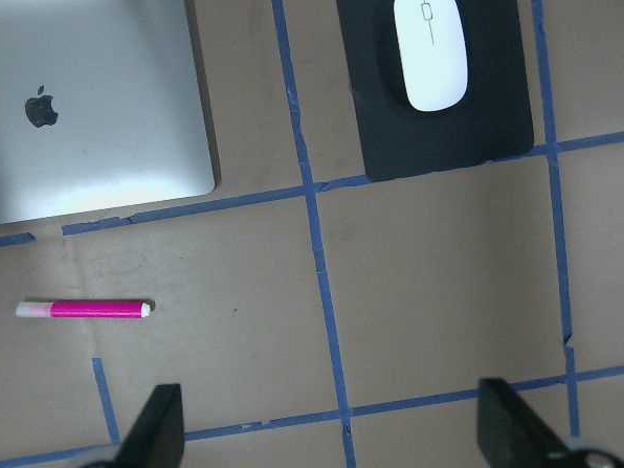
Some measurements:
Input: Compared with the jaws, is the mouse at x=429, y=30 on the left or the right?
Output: right
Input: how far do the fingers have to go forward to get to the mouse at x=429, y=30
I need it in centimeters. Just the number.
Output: 29.3
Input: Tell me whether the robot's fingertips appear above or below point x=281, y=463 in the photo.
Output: above
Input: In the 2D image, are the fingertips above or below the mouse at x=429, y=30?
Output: below
